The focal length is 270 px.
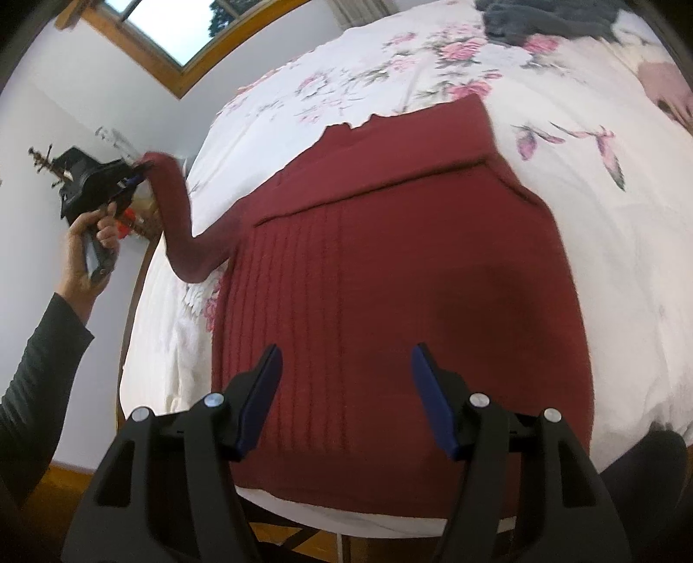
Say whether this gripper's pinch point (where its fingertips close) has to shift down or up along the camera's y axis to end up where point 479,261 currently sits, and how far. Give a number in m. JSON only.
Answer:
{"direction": "up", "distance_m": 0.059}

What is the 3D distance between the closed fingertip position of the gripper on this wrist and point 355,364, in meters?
0.157

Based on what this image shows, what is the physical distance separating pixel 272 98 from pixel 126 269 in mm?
1900

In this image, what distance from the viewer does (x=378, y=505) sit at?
0.204 m

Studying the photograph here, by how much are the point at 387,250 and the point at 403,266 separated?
0.101 ft

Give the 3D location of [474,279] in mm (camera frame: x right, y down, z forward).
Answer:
(126, -4, 248)

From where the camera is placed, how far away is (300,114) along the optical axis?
0.678 meters

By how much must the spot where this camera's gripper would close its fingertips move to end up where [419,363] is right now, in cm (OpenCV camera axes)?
(2.7, -0.4, -2.6)

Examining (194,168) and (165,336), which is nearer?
(165,336)

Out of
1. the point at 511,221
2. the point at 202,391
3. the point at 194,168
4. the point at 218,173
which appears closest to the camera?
the point at 511,221

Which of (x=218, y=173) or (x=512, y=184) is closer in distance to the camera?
(x=512, y=184)

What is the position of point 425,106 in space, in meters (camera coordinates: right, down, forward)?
(0.144, -0.338, 0.409)

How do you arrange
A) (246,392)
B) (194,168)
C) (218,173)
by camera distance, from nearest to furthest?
1. (246,392)
2. (218,173)
3. (194,168)

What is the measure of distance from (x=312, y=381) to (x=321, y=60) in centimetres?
120.8

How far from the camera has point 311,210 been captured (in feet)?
1.348

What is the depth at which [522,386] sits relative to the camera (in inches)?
7.41

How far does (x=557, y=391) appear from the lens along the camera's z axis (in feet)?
0.550

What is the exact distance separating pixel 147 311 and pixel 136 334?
10.2 centimetres

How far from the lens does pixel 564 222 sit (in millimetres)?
214

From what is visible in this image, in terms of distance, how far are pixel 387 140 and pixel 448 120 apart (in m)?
0.111

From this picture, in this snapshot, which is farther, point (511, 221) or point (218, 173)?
point (218, 173)

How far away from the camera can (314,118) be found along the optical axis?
24.35 inches

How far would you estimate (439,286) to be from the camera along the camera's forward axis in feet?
0.871

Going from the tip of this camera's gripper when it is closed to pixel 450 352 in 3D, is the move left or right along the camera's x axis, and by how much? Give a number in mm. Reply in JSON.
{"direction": "right", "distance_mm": 94}

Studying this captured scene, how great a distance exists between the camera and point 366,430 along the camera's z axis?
24.2 cm

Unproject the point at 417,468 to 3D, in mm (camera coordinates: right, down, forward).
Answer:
(65, 179, 205)

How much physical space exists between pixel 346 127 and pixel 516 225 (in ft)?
1.330
